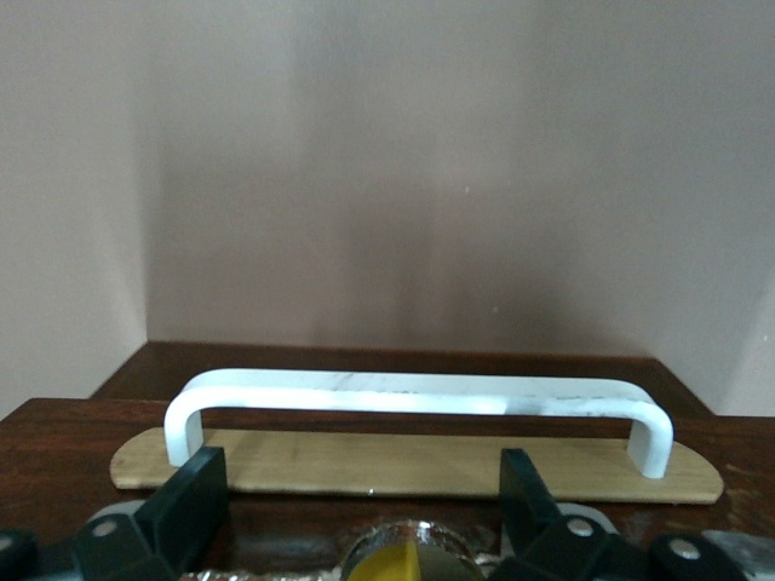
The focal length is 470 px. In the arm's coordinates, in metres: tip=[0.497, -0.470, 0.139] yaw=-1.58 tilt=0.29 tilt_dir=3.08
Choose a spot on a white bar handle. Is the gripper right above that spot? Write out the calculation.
White bar handle: pixel (412, 392)
Where the gripper would land: (361, 473)
Offset right in the image ≈ 0.017 m
Offset up in the image ≈ 0.038 m
Image right, in the arm's axes = (cos(yaw), sin(yaw)) = (cos(-1.58), sin(-1.58)) = (-0.009, -1.000)
Image up, in the arm's axes = (-sin(yaw), cos(yaw)) = (1.000, -0.009)
Move = offset right × image right + offset up × image up = 0.017 × (-0.009, -1.000) + 0.038 × (1.000, -0.009) = (0.038, -0.017) m
New position = tip + move = (0.497, -0.470) + (0.038, -0.017) = (0.535, -0.487) m
Distance to move = √(0.038² + (-0.017)²) = 0.042 m
Lined up (within 0.02 m)? 0.042 ≥ 0.02, so no
